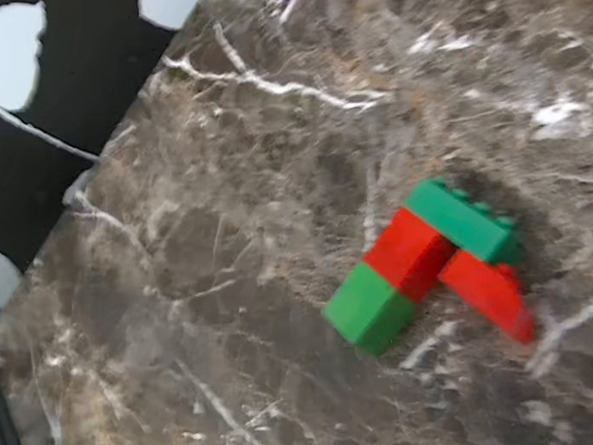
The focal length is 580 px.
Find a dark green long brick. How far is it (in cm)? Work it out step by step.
Position in the image: (461, 221)
Opposite edges: (409, 193), (514, 250)
Span in pixels = sqrt((514 - 409)^2 + (250 - 193)^2) = 119 px
True span: about 6.7 cm
Distance from the camera = focal length * true span / span in pixels = 580 * 6.7 / 119 = 32.7 cm
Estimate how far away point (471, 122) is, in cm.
36.6
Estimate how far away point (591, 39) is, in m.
0.34
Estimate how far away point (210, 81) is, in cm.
53.8
